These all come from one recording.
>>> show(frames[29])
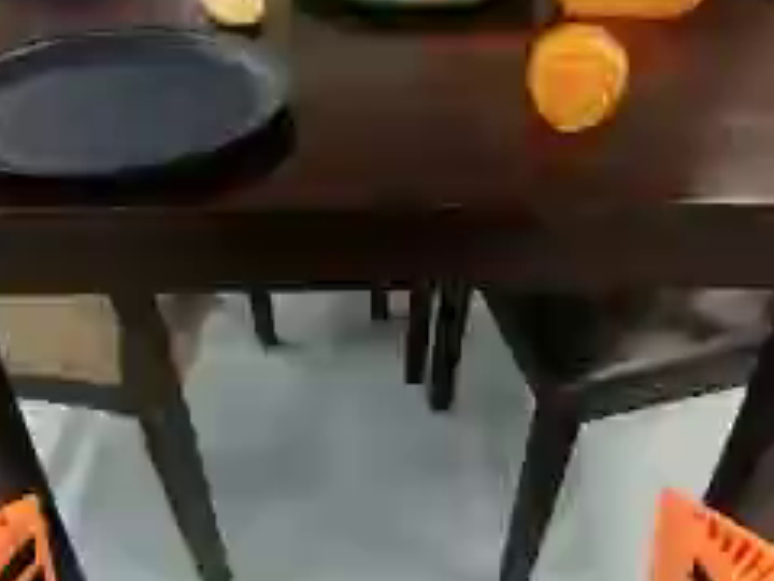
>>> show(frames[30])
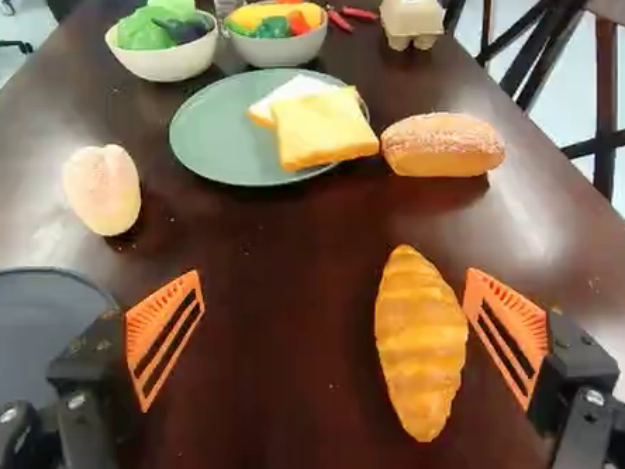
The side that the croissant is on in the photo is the right.
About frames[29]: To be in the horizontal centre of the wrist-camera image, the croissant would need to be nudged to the left.
